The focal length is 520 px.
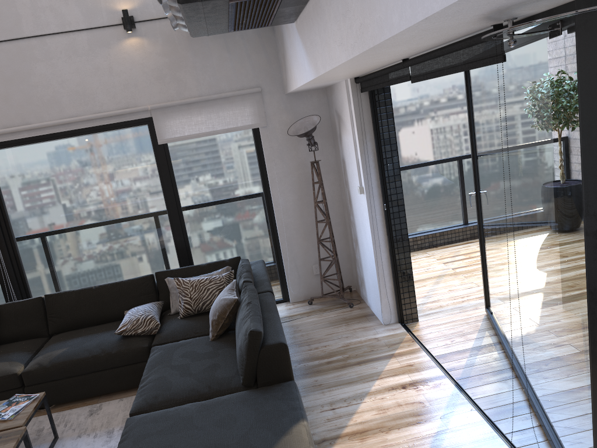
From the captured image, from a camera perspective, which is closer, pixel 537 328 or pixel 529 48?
pixel 529 48

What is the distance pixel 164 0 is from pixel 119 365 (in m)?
2.64

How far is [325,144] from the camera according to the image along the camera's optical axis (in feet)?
16.5

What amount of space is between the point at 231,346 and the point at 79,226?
7.46 ft

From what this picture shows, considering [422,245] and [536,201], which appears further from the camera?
[422,245]

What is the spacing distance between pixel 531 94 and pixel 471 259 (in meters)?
3.73

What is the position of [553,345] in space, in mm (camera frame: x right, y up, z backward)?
(1218, -542, -2468)

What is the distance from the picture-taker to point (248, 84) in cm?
482

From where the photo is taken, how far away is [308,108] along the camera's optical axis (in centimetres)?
494

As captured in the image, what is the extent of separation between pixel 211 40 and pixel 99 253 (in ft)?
7.49

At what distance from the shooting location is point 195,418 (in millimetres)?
2775

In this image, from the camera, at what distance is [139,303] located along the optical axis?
179 inches

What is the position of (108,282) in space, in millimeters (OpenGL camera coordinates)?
(-1876, -493, -5096)

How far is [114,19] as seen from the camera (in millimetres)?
4561

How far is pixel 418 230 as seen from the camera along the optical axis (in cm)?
652

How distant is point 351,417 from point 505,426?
0.88 metres

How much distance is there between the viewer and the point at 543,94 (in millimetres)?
2147

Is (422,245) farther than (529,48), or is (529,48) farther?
(422,245)

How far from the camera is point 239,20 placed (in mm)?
3134

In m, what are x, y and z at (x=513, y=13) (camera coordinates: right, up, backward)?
(0.69, 0.70, -1.66)

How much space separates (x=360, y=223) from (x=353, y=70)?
5.52 feet

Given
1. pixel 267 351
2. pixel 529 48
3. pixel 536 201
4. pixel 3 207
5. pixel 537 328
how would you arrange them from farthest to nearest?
pixel 3 207 → pixel 267 351 → pixel 537 328 → pixel 536 201 → pixel 529 48

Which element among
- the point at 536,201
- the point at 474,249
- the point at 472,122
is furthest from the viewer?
the point at 474,249
